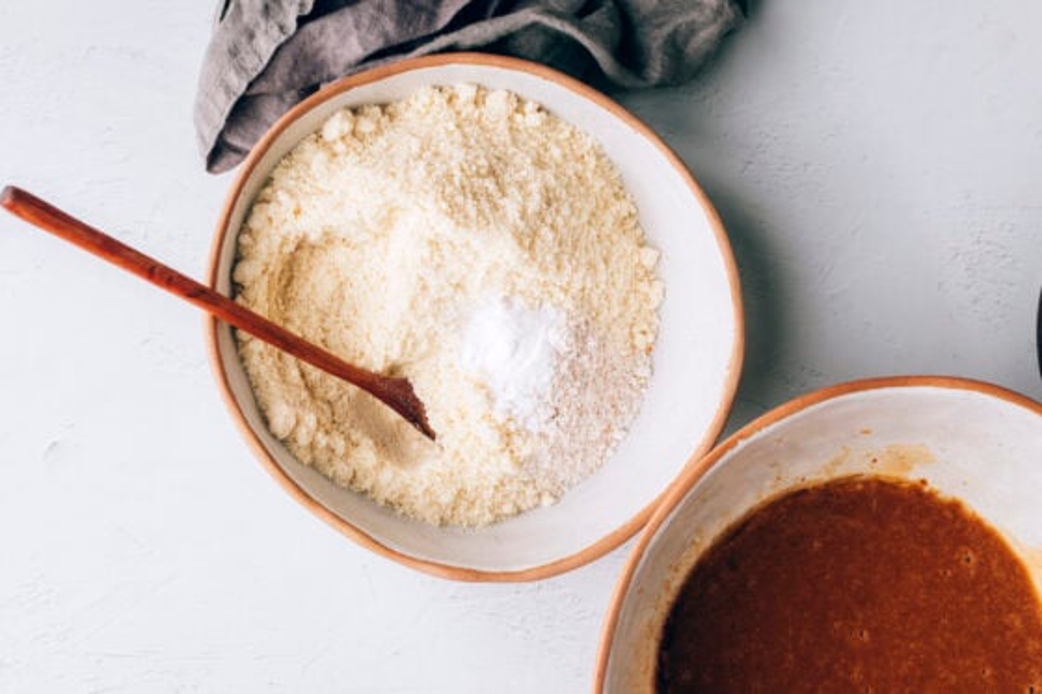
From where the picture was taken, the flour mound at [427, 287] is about 0.70 metres away.
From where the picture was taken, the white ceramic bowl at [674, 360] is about 0.73 metres away.
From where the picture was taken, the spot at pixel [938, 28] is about 0.76 metres away.
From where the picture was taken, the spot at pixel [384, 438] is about 0.73 metres away.
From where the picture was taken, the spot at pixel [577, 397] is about 0.72 metres away.
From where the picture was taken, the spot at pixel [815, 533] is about 0.70 metres away.
